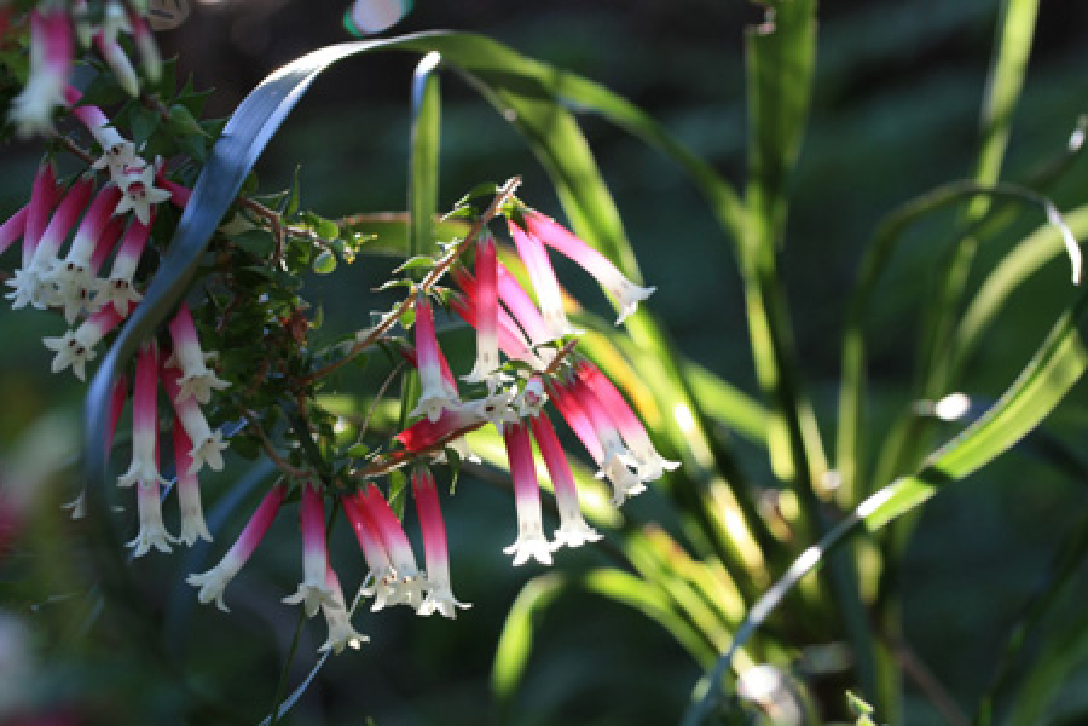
Q1. How long is the pink flower tube near (433,548) from one end to the other?
A1. 2.3 centimetres

Q2. The length of the pink and white tubular flower near (487,318) is what?
A2. 2.3 centimetres

Q3. Give me the direct distance from the twig near (421,286) to the pink and white tubular flower near (487,318).
A3. 1.1 centimetres

